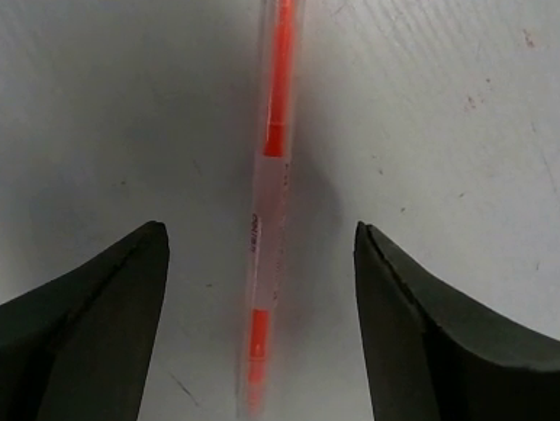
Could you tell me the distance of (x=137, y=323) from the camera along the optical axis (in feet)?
0.393

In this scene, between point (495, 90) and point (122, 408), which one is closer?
point (122, 408)

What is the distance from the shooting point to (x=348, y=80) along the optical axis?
14.8 centimetres

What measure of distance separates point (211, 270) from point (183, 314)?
0.059 ft

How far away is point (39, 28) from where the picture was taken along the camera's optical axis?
0.451 feet

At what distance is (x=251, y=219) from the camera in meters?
0.165

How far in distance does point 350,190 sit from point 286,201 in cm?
1.8

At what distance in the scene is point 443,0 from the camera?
0.459 ft

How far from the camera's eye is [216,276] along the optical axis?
0.173 meters

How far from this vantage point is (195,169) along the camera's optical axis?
0.514ft

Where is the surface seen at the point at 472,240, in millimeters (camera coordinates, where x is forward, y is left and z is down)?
(172, -58, 9)

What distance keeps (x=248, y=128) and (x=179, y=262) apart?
46 millimetres

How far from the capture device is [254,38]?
0.141 metres

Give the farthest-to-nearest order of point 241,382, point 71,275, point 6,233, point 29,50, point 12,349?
point 241,382 → point 6,233 → point 29,50 → point 71,275 → point 12,349

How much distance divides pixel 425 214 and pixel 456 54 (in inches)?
1.85

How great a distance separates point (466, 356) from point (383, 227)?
0.102 m

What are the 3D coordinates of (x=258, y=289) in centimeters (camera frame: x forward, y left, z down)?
(17.5, 0.6, 2.4)

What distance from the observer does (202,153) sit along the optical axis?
6.09 inches

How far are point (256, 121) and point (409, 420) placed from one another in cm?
8.9

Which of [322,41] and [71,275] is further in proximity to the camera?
[322,41]

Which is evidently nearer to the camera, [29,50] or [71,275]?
[71,275]

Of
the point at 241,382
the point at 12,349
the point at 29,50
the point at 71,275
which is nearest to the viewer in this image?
the point at 12,349

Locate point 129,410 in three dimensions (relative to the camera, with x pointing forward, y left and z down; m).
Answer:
(0.117, 0.030, 0.040)
